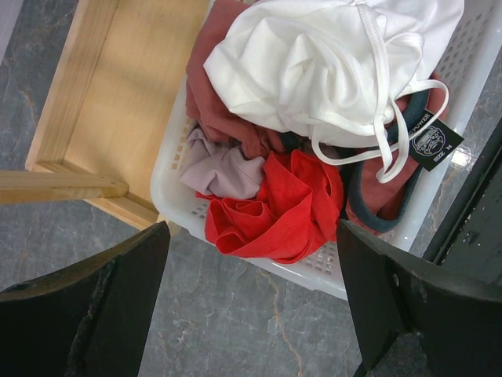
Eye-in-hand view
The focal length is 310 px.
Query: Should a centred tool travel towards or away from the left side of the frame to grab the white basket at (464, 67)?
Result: away from
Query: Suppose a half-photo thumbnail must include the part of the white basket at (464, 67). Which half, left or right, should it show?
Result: right
